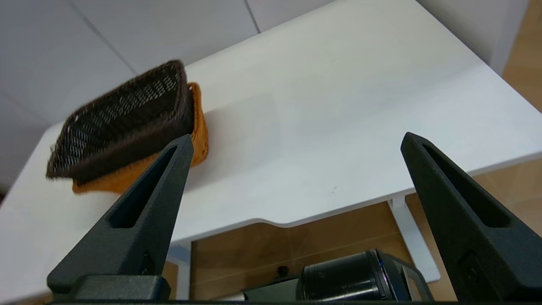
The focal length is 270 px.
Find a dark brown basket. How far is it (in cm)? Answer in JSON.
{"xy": [121, 128], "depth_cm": 65.9}
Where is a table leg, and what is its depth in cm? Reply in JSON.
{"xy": [416, 246], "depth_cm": 88.8}
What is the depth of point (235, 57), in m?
0.80
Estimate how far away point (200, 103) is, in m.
0.55
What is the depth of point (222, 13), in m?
0.77
